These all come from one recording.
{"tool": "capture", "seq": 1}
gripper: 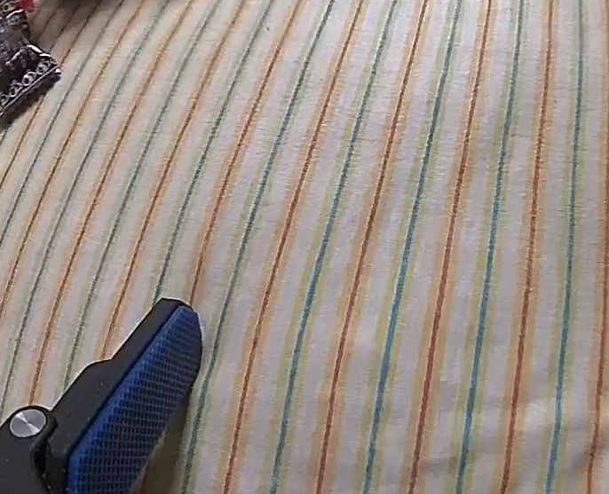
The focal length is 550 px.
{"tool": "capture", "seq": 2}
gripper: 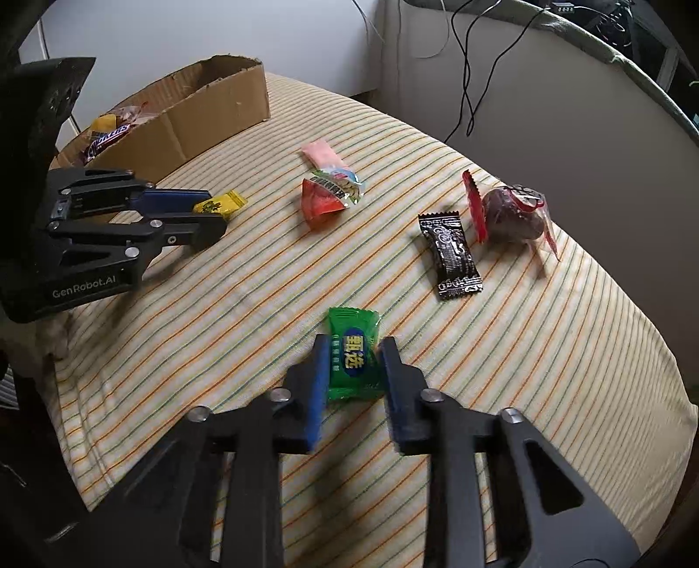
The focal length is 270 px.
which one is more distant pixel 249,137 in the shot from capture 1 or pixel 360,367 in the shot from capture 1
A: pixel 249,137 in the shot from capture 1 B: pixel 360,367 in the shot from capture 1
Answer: A
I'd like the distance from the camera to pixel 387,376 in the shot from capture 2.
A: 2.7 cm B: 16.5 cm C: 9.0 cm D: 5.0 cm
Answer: C
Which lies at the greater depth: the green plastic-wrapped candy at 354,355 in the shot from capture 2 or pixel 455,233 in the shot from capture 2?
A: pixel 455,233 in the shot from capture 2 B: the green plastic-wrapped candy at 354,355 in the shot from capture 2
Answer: A
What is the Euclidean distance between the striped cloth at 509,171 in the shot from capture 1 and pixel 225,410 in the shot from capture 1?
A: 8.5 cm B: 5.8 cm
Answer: A
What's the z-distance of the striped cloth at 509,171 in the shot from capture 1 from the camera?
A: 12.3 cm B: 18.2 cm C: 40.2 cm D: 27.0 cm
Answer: A
